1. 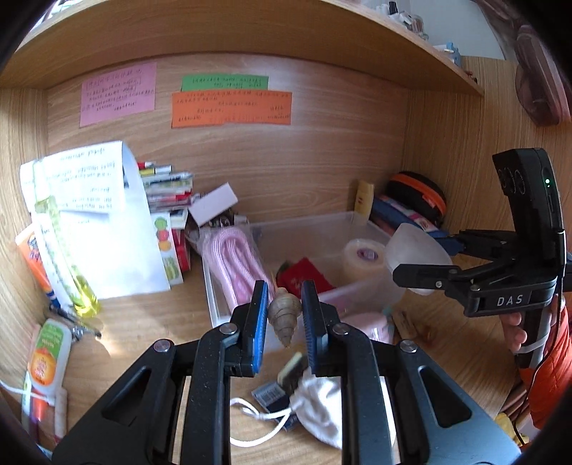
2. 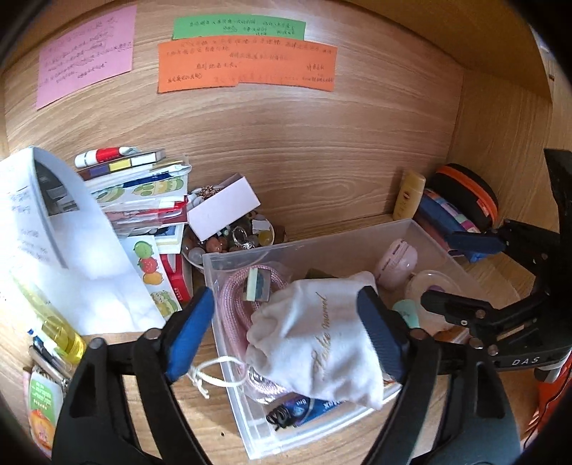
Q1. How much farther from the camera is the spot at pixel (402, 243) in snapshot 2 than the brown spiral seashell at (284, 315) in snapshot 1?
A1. 12.2 cm.

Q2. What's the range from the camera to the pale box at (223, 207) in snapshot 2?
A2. 20.8 cm.

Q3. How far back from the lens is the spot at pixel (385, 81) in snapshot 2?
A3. 24.6 cm.

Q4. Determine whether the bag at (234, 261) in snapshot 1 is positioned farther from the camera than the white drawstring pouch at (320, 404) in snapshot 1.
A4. Yes.

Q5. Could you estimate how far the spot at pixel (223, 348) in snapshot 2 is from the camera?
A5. 12.0 cm.

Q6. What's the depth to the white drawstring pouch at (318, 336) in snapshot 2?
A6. 11.6 cm.

